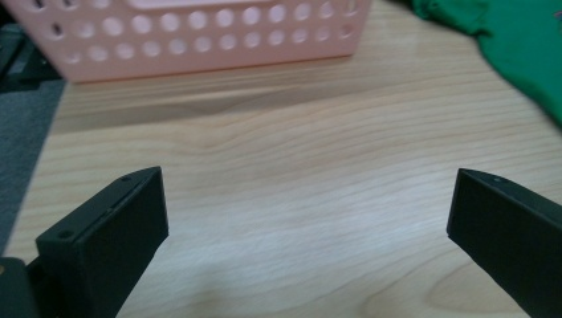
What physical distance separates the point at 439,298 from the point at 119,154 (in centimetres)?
16.9

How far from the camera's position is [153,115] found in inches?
6.79

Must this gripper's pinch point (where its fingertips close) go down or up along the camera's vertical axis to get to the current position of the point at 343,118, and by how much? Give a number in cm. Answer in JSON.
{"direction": "up", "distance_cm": 3.1}

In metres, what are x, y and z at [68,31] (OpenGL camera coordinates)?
(-0.116, 0.070, -0.157)

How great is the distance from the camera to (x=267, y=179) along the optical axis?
0.488 ft

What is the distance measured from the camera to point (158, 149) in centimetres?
15.9

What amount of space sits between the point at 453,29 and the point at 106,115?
0.262 meters

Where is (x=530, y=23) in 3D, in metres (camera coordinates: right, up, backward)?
(0.203, 0.109, -0.230)

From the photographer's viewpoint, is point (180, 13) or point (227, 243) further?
point (180, 13)

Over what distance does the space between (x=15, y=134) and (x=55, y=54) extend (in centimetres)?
110.2

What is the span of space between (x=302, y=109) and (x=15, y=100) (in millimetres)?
1341

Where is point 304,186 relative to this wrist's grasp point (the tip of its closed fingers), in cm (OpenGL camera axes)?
(0.2, -0.7, -3.4)

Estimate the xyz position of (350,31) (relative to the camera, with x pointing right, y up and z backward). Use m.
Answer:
(0.046, 0.082, -0.184)

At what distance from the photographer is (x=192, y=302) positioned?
11.6cm

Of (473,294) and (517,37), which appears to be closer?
(473,294)

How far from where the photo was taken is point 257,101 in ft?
0.591

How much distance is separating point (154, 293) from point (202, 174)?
0.192 ft

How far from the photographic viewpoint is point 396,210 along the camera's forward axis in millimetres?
140

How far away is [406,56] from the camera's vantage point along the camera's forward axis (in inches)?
8.15

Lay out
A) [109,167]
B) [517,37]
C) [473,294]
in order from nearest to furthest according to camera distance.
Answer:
[473,294]
[109,167]
[517,37]

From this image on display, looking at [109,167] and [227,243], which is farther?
[109,167]

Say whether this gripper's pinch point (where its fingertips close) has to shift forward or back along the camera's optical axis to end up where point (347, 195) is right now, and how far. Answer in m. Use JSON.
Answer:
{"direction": "forward", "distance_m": 0.032}

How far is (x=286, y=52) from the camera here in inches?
7.39

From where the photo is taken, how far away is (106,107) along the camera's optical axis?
176 mm

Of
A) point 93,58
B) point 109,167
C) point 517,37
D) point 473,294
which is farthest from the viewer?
point 517,37

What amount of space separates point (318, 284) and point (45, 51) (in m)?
0.194

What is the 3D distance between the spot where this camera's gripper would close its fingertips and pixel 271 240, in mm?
38
